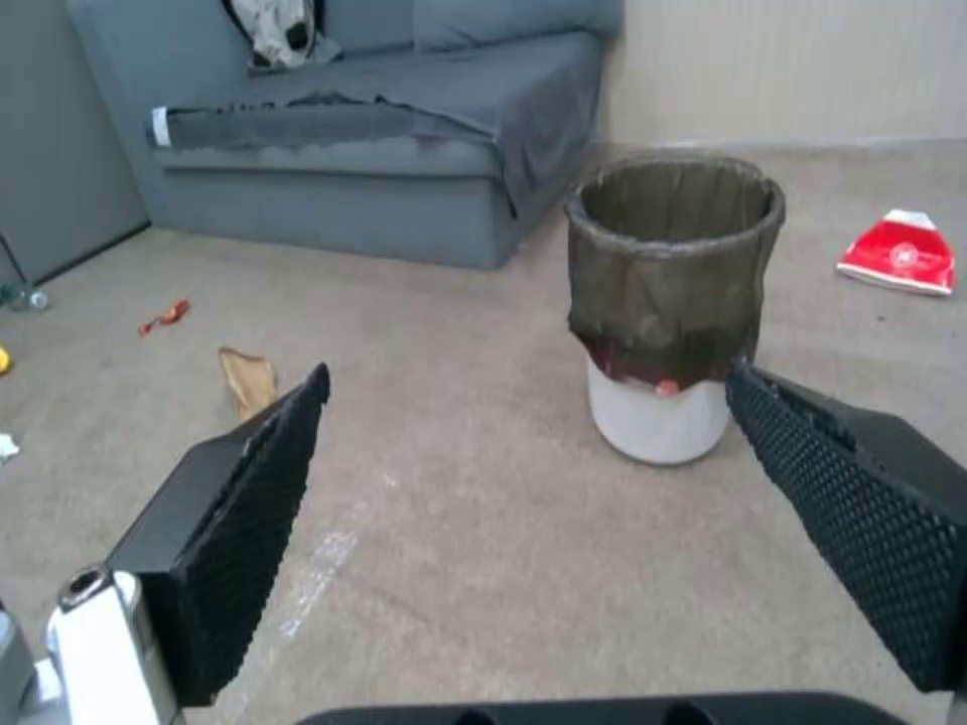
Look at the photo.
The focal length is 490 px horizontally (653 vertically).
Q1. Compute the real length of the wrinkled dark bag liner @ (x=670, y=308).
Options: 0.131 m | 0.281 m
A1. 0.281 m

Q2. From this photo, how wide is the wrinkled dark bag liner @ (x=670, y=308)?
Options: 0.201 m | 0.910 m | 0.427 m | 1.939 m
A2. 0.201 m

